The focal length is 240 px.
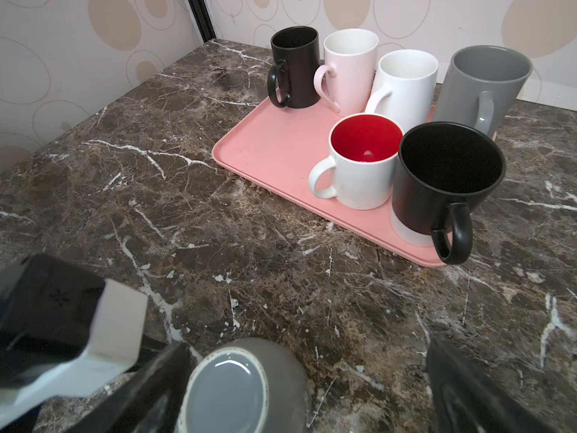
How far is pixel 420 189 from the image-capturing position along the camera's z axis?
200mm

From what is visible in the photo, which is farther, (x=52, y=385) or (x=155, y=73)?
(x=155, y=73)

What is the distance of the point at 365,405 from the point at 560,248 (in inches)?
10.42

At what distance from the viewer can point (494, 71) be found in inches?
10.64

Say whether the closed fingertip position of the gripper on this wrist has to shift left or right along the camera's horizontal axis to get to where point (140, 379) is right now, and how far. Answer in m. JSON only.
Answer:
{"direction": "left", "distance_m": 0.050}

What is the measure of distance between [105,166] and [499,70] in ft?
1.98

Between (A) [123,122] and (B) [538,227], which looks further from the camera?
(A) [123,122]

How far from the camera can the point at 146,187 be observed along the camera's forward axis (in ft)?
1.33

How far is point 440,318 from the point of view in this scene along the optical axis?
23.0cm

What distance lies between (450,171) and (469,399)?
0.789 ft

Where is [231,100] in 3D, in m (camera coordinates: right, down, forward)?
(-0.115, -0.226, 0.510)

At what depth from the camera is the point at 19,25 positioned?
1.580ft

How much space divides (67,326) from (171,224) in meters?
0.28

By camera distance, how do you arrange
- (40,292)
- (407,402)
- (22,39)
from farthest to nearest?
(22,39) → (407,402) → (40,292)

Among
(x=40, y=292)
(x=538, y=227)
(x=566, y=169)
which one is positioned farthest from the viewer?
(x=566, y=169)

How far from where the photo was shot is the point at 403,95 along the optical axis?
31.5 cm

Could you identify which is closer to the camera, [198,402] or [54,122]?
[198,402]

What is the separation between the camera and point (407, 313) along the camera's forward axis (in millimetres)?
238

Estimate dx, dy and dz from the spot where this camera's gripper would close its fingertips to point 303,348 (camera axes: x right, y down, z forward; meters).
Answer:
(0.009, 0.072, 0.144)

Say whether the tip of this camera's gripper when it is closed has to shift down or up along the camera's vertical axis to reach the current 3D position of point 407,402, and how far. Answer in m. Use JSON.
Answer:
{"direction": "down", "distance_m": 0.100}

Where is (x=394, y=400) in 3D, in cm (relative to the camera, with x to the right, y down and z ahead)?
(9.2, 14.9, 20.4)

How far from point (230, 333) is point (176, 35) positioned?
0.77m

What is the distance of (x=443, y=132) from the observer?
0.23 metres

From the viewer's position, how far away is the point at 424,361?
21.4 centimetres

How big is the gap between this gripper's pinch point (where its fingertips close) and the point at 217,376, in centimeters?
8.0

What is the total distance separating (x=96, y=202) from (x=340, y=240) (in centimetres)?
38.0

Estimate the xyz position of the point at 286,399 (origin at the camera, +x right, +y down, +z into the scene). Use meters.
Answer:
(-0.001, 0.104, 0.149)
